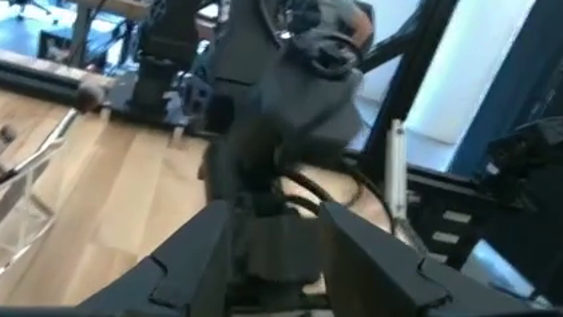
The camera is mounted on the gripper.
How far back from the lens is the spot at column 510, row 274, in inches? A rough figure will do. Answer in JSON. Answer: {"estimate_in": 96}
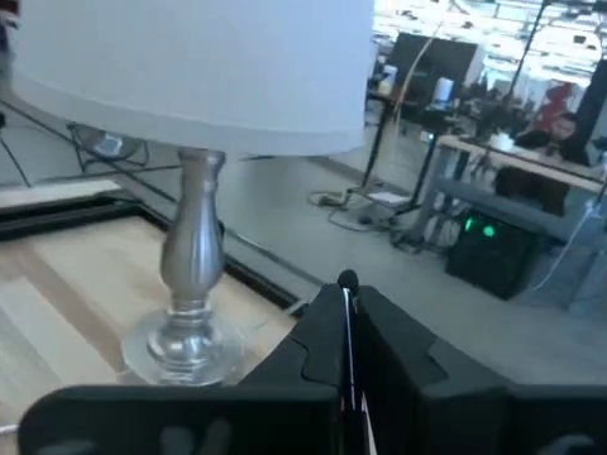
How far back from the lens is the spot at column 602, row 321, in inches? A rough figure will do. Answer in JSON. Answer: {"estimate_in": 103}
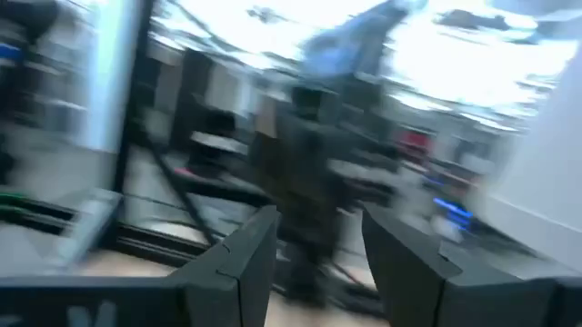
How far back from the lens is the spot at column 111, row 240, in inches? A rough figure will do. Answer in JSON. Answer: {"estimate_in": 20}
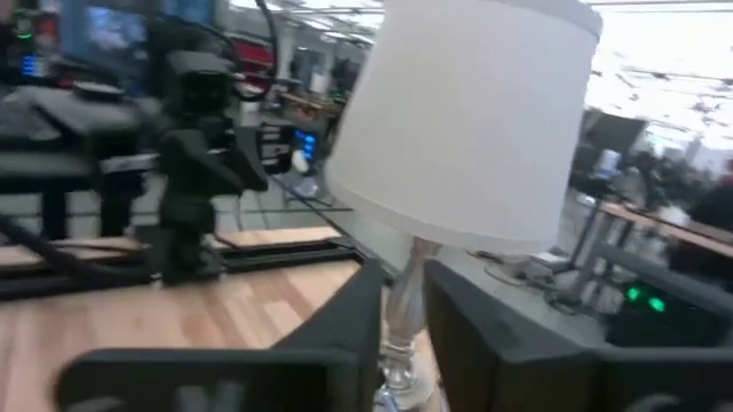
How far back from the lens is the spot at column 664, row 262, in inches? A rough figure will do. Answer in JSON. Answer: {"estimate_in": 101}
